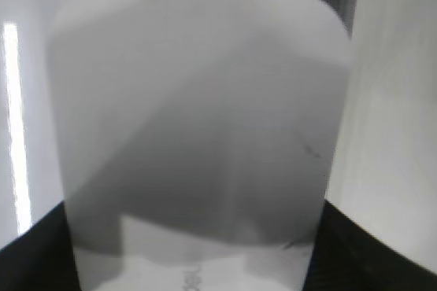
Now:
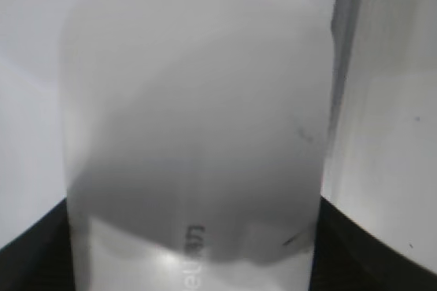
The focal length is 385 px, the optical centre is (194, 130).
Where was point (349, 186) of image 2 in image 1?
[400, 72]
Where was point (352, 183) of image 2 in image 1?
[404, 68]
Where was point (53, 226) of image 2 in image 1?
on the gripper
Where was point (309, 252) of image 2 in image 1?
on the gripper
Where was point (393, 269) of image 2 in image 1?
on the gripper
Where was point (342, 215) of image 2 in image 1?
on the gripper
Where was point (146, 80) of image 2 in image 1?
out of view
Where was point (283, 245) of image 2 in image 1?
moved
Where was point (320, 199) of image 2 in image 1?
on the gripper
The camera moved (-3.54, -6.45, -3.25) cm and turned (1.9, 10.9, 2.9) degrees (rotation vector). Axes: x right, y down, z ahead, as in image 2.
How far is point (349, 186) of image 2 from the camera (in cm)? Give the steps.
In image 1: (400, 72)
Lens distortion: small
With the camera's turn undone = (400, 72) rotated by (-1.9, -10.9, -2.9) degrees = (310, 81)
Disparity in y = 81 - 186 = -105 px
Pixels from centre = 81 - 130 = -49 px
Depth = (focal length × move down - pixels from centre × move ahead) / disparity = (385 × (-6.45) - (-49) × (-3.25)) / (-105) = (-2483.25 - 159.25) / (-105) = -2642.5 / (-105) = 25.2 cm
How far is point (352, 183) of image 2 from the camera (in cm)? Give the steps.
In image 1: (404, 68)
Lens distortion: small
With the camera's turn undone = (404, 68) rotated by (-1.9, -10.9, -2.9) degrees = (314, 77)
Disparity in y = 77 - 183 = -106 px
Pixels from centre = 77 - 130 = -53 px
Depth = (focal length × move down - pixels from centre × move ahead) / disparity = (385 × (-6.45) - (-53) × (-3.25)) / (-106) = (-2483.25 - 172.25) / (-106) = -2655.5 / (-106) = 25.1 cm
